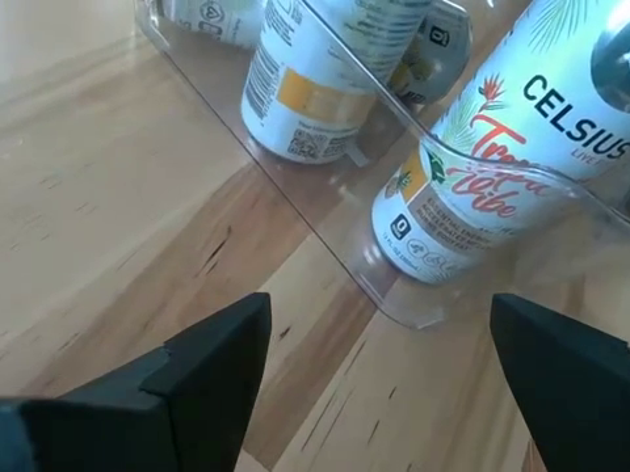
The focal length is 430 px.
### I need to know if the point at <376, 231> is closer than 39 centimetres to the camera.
Yep.

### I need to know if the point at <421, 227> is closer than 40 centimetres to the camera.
Yep.

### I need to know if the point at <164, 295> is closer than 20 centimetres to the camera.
Yep.

